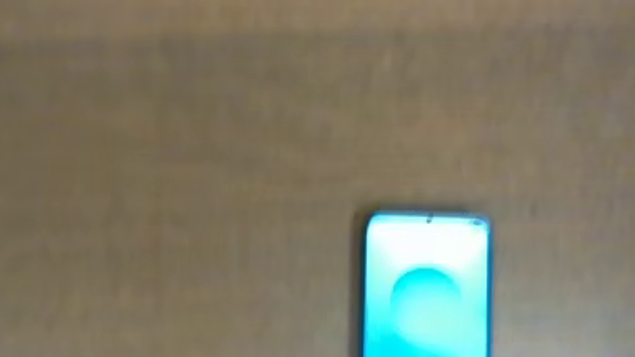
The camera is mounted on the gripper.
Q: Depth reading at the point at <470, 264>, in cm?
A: 32.8 cm
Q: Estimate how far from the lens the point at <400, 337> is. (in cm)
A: 31.6 cm
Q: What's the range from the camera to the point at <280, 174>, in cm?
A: 32.8 cm
